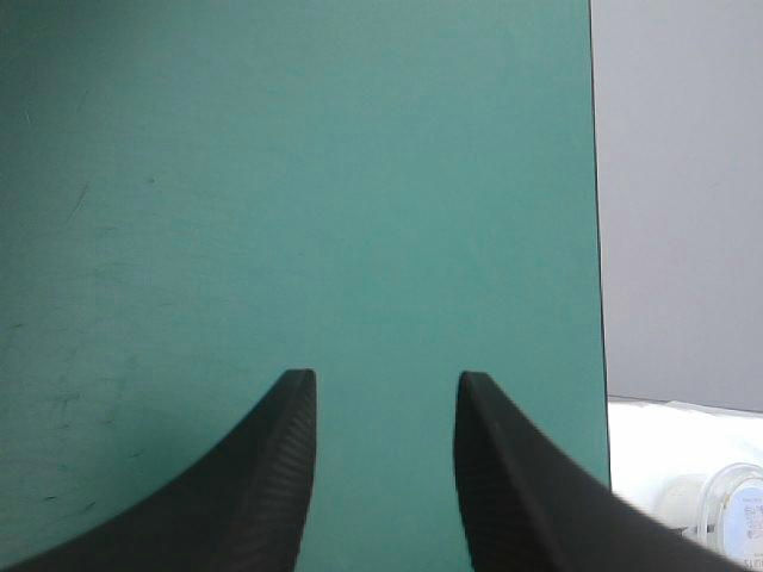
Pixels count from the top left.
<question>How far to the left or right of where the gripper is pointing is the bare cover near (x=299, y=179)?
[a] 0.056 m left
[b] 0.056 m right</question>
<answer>[a]</answer>
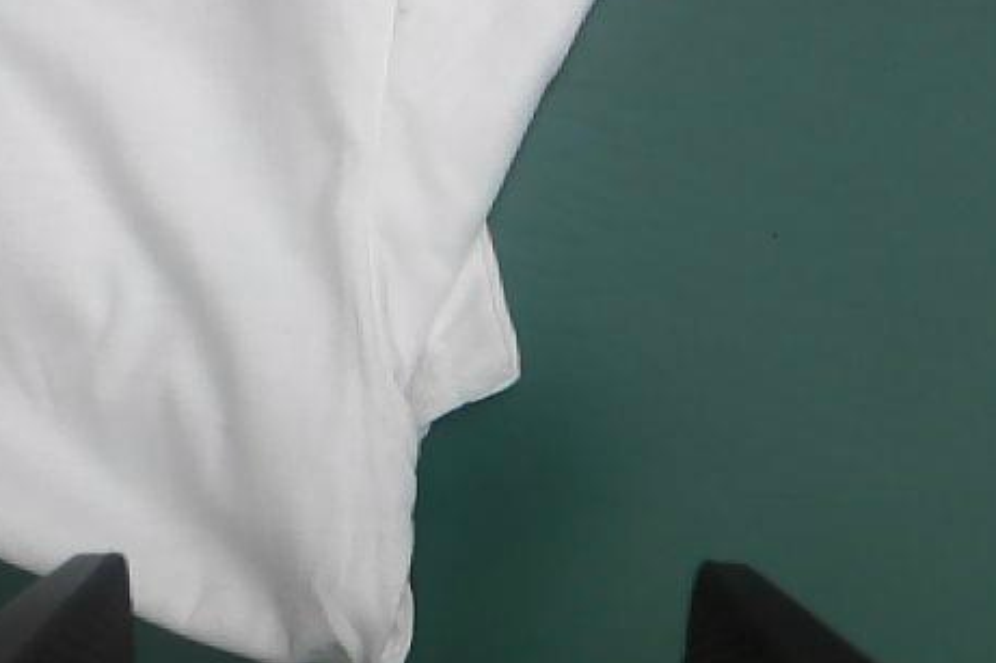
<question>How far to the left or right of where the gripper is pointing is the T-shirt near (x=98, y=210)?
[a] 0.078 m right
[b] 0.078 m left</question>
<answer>[b]</answer>
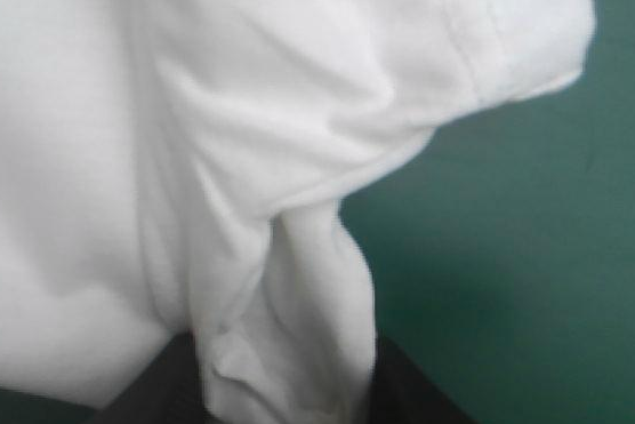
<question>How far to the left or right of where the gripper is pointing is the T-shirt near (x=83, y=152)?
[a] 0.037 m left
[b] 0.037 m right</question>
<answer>[a]</answer>
